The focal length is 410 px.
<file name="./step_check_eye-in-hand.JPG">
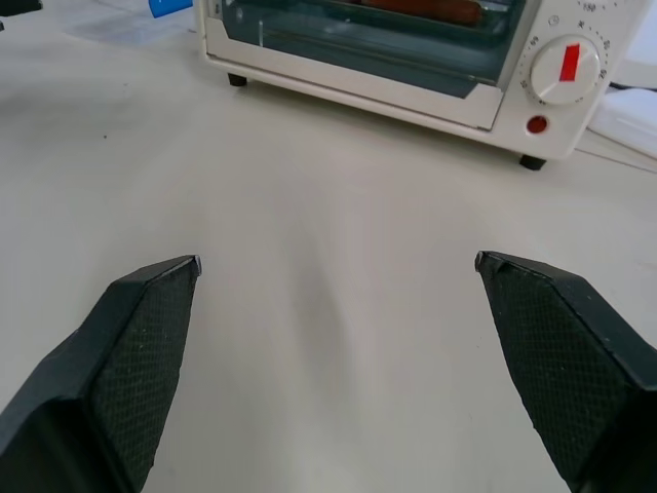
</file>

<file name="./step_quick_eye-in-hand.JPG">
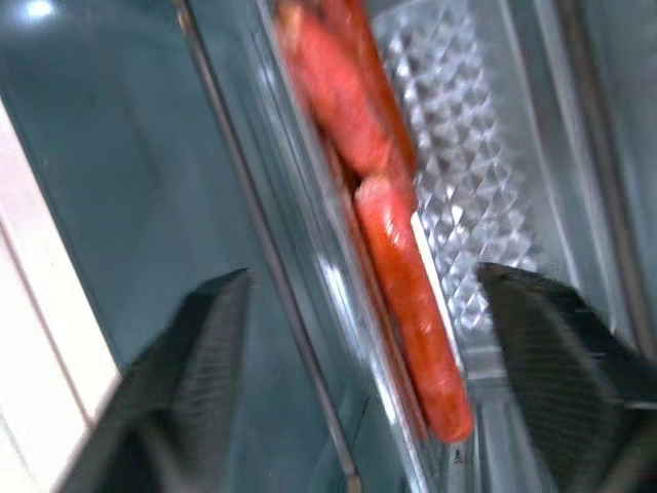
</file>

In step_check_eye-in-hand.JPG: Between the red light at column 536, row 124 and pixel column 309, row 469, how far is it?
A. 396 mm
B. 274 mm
B

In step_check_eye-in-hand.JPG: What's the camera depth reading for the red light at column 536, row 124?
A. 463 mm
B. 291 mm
B

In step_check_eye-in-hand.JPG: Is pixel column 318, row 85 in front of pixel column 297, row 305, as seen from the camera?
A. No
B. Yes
A

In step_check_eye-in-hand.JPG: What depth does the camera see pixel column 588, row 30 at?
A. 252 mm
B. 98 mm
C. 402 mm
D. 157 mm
A

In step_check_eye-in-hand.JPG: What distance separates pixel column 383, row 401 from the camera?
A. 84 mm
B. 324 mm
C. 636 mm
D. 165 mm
D

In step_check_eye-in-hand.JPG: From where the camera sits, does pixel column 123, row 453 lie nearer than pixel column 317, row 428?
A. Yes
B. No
A

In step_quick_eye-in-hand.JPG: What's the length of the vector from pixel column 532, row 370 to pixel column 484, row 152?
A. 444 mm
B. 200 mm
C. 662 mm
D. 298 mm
B

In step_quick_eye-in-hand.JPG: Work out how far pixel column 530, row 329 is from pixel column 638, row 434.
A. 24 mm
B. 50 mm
A

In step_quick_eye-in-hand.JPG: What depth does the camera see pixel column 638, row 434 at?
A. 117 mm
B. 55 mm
B

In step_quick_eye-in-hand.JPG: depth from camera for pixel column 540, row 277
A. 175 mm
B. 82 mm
B

